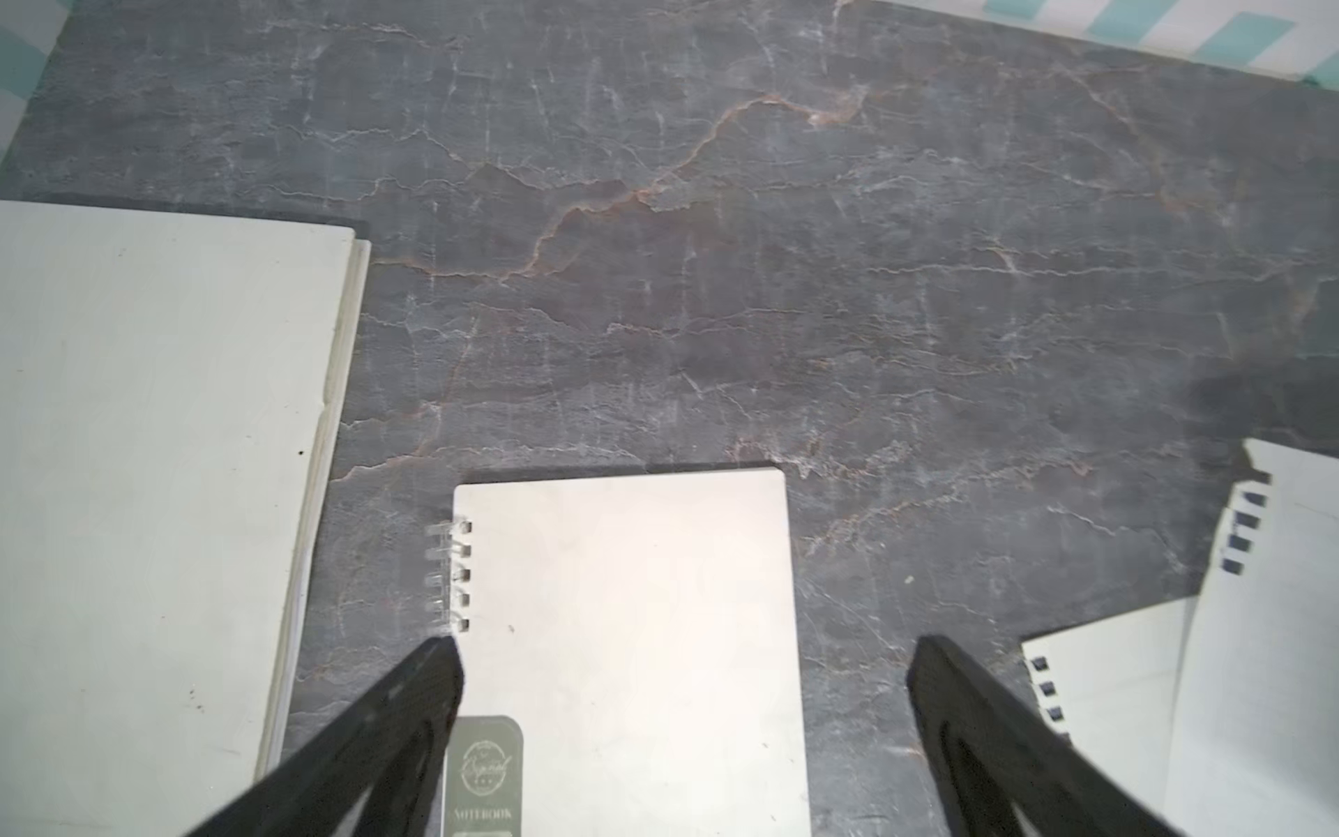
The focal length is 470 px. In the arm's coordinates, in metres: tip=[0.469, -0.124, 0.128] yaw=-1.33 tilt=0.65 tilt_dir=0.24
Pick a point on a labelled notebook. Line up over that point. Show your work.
Labelled notebook: at (621, 605)
Where the gripper would land: (676, 578)
Offset right in the image ≈ -0.025 m
Offset up in the image ≈ -0.011 m
Image right, in the arm's axes = (cos(yaw), sin(yaw)) = (cos(-1.33), sin(-1.33)) = (0.238, -0.971)
Image up, in the arm's axes = (-sin(yaw), cos(yaw)) = (0.971, 0.238)
Move = offset right × image right + offset up × image up = -0.025 × (0.238, -0.971) + (-0.011) × (0.971, 0.238) = (-0.017, 0.022) m
New position = tip + move = (0.469, -0.124) + (-0.017, 0.022) = (0.452, -0.102) m
Distance to move = √((-0.017)² + 0.022²) = 0.028 m
Lined up already (within 0.02 m)? 0.028 ≥ 0.02, so no
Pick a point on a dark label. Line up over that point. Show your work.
Dark label: at (485, 739)
Where the gripper would land: (676, 578)
Offset right in the image ≈ -0.083 m
Offset up in the image ≈ -0.063 m
Image right, in the arm's axes = (cos(yaw), sin(yaw)) = (cos(-1.33), sin(-1.33)) = (0.238, -0.971)
Image up, in the arm's axes = (-sin(yaw), cos(yaw)) = (0.971, 0.238)
Move = offset right × image right + offset up × image up = -0.083 × (0.238, -0.971) + (-0.063) × (0.971, 0.238) = (-0.081, 0.066) m
New position = tip + move = (0.469, -0.124) + (-0.081, 0.066) = (0.388, -0.058) m
Distance to move = √((-0.081)² + 0.066²) = 0.104 m
Lined up already (within 0.02 m)? 0.104 ≥ 0.02, so no
